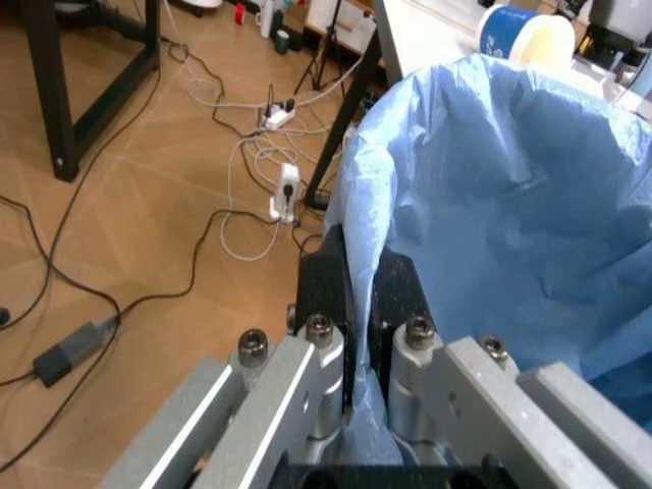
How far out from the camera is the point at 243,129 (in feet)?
5.098

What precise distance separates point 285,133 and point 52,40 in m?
0.963

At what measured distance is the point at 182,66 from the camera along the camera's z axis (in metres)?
1.666

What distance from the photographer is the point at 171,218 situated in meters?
1.124

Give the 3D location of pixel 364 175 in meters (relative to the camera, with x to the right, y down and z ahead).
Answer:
(0.013, -0.017, 0.105)

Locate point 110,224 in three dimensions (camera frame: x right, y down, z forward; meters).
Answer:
(-0.680, -0.047, 1.026)

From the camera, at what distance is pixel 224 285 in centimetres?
105.5

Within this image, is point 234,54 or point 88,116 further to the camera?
point 234,54

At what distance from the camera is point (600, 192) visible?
0.546 ft

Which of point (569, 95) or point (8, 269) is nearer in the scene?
point (569, 95)

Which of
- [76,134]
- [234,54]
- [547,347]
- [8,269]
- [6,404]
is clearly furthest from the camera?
[234,54]

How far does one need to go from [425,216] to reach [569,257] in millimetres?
88

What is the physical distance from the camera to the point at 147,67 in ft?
4.785

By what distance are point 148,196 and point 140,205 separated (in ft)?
0.145

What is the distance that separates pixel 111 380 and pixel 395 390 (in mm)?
919

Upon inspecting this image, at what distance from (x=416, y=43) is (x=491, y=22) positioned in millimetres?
173

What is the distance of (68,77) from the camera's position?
1.326 metres

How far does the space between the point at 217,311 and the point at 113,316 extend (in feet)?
0.892

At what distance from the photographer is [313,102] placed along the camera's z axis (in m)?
1.947

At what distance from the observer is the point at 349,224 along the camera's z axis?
0.335 feet

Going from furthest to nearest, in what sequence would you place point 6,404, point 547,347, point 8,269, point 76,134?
point 76,134
point 8,269
point 6,404
point 547,347

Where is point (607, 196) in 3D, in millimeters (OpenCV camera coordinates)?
(144, -18, 166)

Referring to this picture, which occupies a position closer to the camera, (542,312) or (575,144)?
(575,144)
